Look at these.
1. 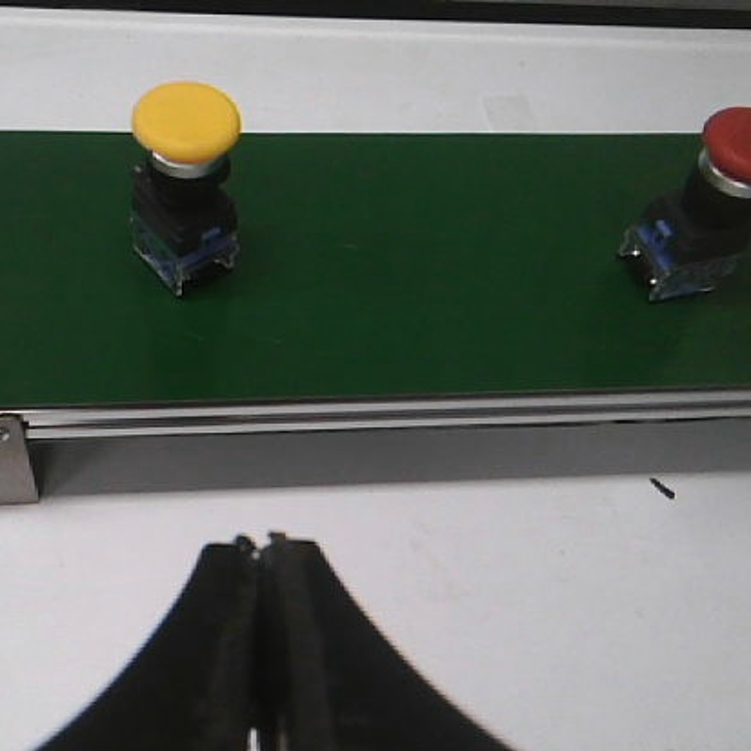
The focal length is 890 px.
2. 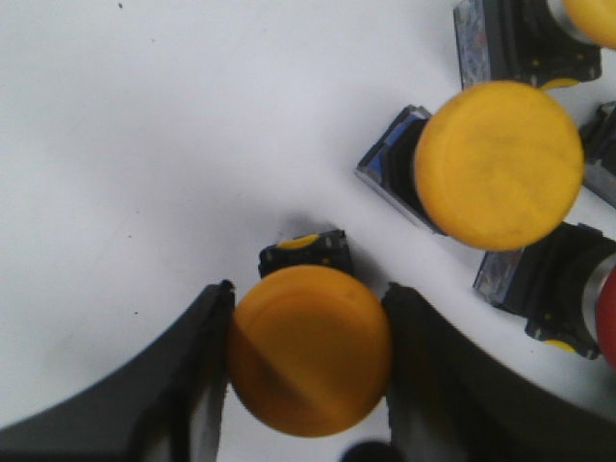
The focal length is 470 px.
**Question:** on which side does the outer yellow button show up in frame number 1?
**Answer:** left

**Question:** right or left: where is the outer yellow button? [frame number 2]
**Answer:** right

